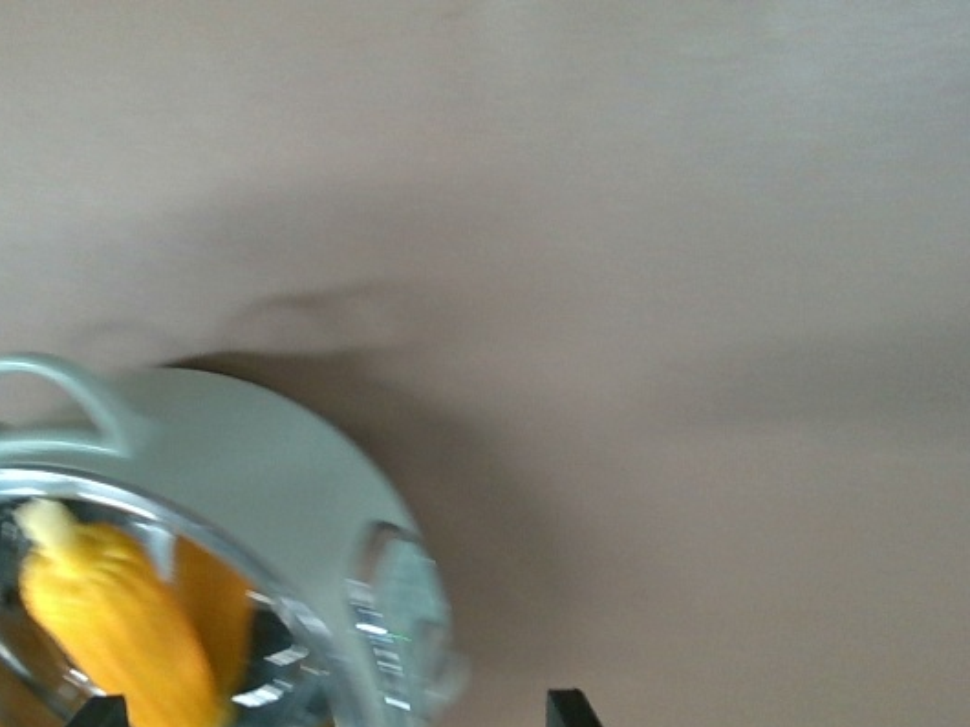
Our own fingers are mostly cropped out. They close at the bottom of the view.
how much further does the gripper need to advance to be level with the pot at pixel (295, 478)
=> 12.6 centimeters.
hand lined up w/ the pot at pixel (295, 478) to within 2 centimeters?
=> No.
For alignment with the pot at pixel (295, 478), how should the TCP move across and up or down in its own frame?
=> Left by 2.5 centimeters, up by 3.1 centimeters.
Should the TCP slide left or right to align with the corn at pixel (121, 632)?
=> Left.
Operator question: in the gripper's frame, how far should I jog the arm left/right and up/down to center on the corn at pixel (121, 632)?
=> Left by 10.3 centimeters, down by 3.9 centimeters.
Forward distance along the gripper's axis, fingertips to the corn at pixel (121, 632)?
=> 13.9 centimeters.
